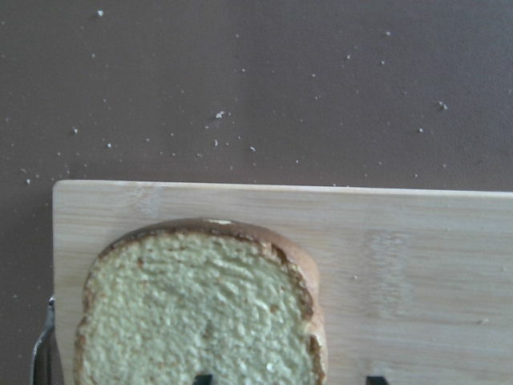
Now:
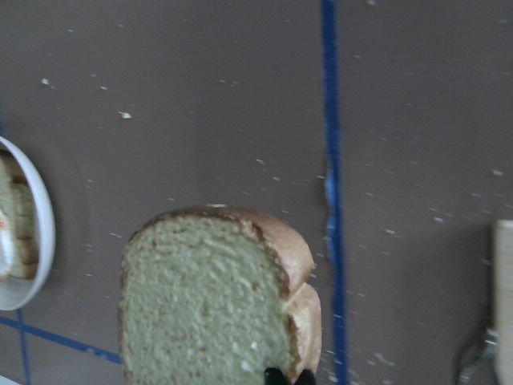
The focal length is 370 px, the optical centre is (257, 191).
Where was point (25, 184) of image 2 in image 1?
out of view
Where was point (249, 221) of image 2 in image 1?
moved
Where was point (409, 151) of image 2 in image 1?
[1, 108]
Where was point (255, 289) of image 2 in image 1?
moved
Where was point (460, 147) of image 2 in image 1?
[43, 104]
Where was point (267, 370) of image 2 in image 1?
out of view
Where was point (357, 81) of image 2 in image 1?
out of view
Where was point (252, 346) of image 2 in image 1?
moved
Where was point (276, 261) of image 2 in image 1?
moved
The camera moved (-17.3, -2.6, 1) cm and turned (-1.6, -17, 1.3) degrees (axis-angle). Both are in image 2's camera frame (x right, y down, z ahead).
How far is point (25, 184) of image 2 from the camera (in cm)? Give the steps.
Same point in image 1: out of view, so can't triangulate
Estimated depth ≈ 40.6 cm
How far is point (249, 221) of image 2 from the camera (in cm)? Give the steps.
Same point in image 1: it moved, so can't triangulate
Estimated depth ≈ 12.9 cm
